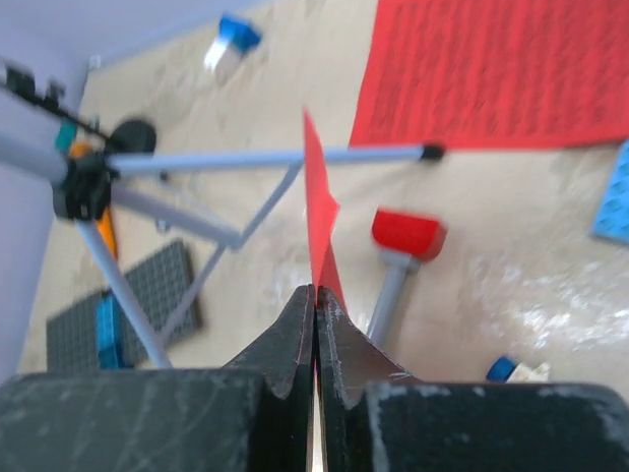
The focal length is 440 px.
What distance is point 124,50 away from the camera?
0.830 metres

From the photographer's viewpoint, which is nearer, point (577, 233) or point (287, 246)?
point (577, 233)

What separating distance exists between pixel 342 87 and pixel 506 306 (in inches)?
12.51

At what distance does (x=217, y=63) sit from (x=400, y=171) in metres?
0.330

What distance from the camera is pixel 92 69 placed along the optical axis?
88.5 centimetres

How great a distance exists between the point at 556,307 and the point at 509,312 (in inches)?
1.45

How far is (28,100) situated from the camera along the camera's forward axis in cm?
58.6

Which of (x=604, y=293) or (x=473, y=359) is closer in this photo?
(x=604, y=293)

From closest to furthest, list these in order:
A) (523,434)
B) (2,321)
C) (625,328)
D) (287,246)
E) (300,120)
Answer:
(523,434), (625,328), (287,246), (300,120), (2,321)

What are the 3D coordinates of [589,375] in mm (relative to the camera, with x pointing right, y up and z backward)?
(215, -109, -336)

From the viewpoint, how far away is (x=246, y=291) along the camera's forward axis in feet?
1.733

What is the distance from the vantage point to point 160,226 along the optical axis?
25.02 inches

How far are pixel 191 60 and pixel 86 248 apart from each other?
0.348 meters

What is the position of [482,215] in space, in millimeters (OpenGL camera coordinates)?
(158, 20, -412)

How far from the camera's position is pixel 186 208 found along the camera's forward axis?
62.5cm

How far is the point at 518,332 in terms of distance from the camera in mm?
370

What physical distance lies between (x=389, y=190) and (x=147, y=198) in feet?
0.790

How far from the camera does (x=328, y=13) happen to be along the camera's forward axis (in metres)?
0.586

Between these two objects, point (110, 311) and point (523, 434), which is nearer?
point (523, 434)

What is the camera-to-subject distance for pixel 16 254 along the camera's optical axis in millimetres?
787

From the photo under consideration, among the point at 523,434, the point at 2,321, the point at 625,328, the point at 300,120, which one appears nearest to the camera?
the point at 523,434

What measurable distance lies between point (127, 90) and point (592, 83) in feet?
2.347

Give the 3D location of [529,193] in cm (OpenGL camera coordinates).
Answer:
(19.5, 3.8, -39.6)
